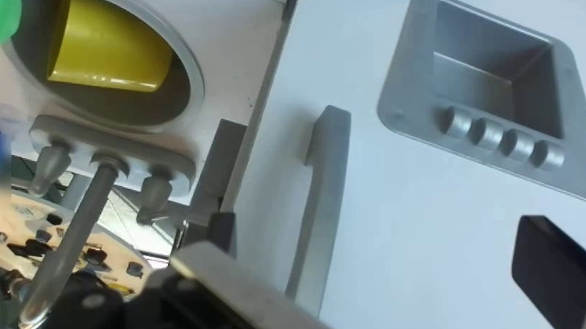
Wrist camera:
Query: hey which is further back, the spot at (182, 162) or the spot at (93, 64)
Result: spot at (182, 162)
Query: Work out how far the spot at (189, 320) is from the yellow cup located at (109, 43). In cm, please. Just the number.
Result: 32.6
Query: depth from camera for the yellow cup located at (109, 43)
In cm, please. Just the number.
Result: 38.1
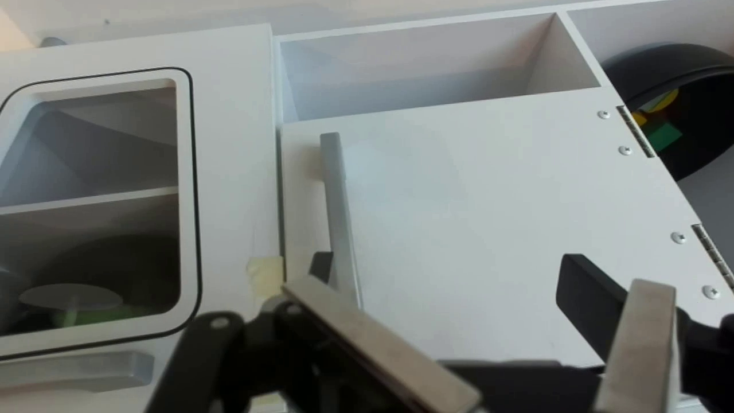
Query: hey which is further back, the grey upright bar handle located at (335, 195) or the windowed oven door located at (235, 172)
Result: windowed oven door
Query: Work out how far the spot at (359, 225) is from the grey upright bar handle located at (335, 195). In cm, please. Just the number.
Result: 3.3
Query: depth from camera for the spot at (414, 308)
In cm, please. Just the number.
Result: 23.4
